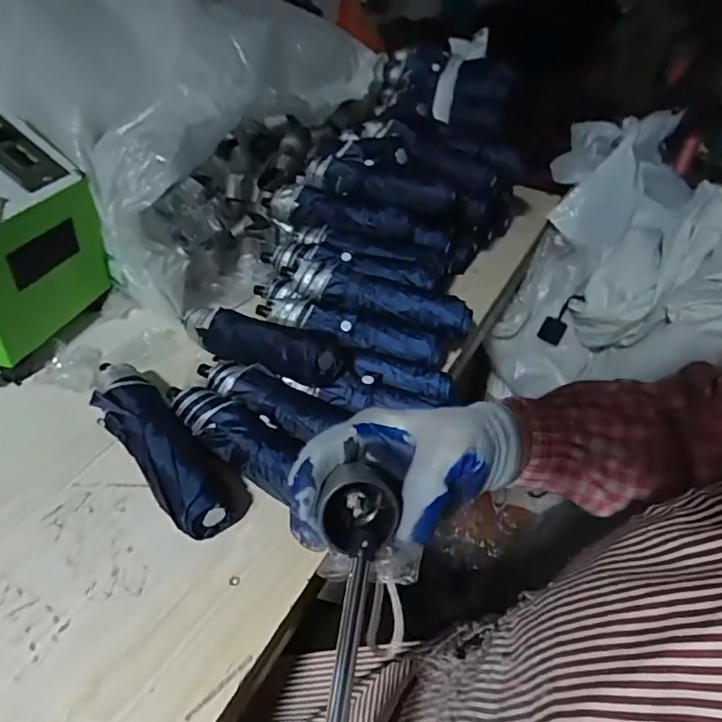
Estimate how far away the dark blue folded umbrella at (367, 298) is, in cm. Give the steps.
Endpoints: (282, 266), (473, 320)
Actual size ~ 23.2 cm
Size in the image = sqrt((473 - 282)**2 + (320 - 266)**2) = 198 px
Focal length ~ 540 px
Depth = focal length * actual size / size in the image = 540 * 23.2 / 198 = 63.3 cm
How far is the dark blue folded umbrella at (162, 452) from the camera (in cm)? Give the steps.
Endpoints: (99, 369), (239, 521)
Actual size ~ 19.1 cm
Size in the image = sqrt((239 - 99)**2 + (521 - 369)**2) = 207 px
Depth = focal length * actual size / size in the image = 540 * 19.1 / 207 = 49.8 cm
